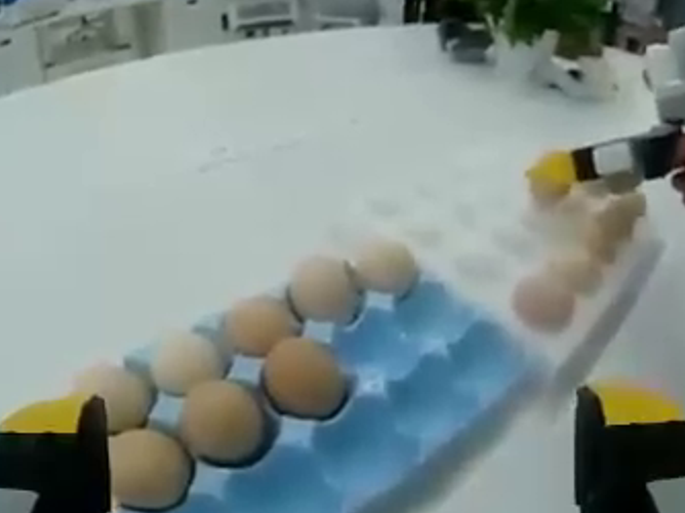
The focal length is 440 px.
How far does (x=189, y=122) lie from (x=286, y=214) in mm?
284

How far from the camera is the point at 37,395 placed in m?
0.23

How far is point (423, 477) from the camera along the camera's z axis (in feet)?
0.72

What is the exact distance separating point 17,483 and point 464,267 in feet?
1.00

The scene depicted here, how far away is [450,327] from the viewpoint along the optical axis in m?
0.27

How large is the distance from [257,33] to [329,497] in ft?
9.58

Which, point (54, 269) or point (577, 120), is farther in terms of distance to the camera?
point (577, 120)

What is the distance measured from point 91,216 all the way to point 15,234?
0.298 feet

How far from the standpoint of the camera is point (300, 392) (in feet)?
0.69

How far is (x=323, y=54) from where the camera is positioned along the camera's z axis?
912 millimetres

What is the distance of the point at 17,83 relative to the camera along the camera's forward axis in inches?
70.96

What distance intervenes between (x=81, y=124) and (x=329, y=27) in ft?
5.67

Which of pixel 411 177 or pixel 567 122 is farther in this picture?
pixel 567 122

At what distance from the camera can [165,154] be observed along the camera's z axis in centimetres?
49.9

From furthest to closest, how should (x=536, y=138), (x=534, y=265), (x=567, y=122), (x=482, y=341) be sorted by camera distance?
(x=567, y=122)
(x=536, y=138)
(x=534, y=265)
(x=482, y=341)

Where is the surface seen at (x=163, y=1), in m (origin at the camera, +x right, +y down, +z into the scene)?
(-1.077, -1.483, 2.102)

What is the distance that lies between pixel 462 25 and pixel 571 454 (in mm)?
1008

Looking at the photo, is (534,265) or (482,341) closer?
(482,341)

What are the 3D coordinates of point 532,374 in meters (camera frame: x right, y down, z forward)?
(0.115, 0.075, 0.244)

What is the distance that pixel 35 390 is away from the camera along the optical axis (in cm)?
23.5

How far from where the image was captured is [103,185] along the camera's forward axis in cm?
43.9

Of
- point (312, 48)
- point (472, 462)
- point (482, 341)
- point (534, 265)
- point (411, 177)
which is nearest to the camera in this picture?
point (472, 462)

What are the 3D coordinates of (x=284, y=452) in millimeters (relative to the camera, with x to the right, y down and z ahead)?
(-27, 95, 195)
